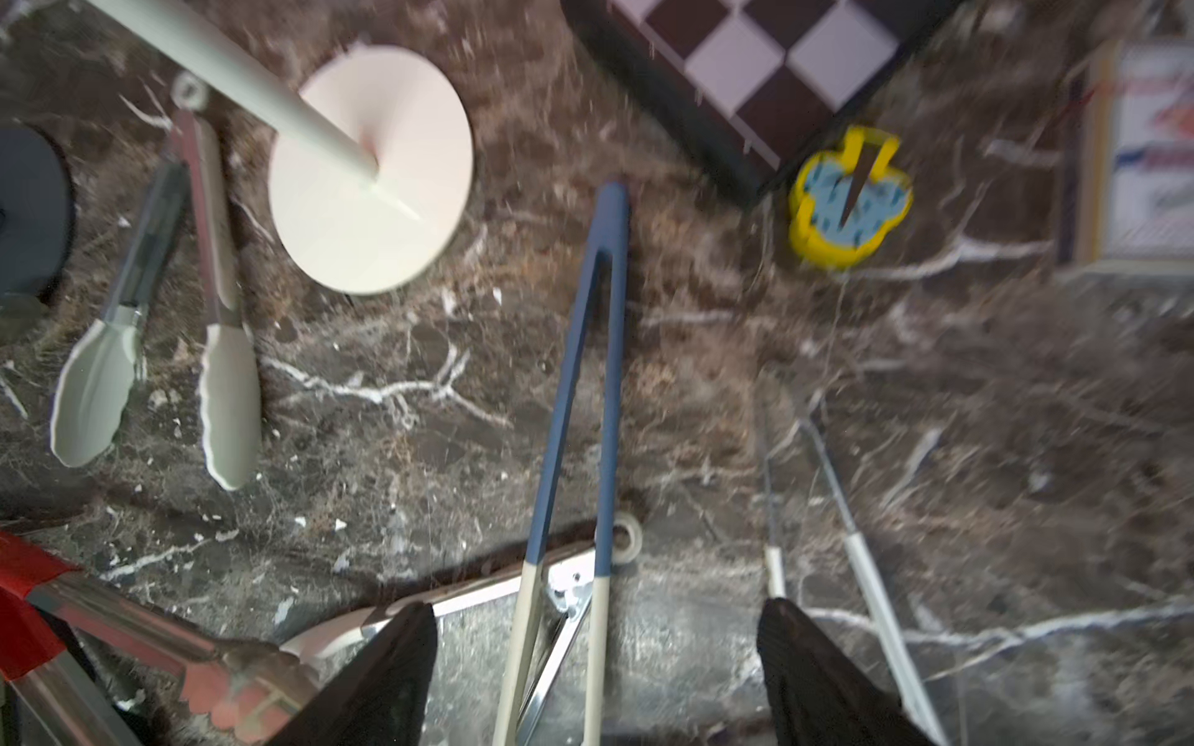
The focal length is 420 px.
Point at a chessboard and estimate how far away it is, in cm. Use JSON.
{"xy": [748, 73], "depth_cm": 19.1}
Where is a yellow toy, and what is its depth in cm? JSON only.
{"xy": [847, 208], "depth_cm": 19.4}
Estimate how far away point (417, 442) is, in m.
0.249
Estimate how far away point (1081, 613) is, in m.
0.184
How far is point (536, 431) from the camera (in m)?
0.236
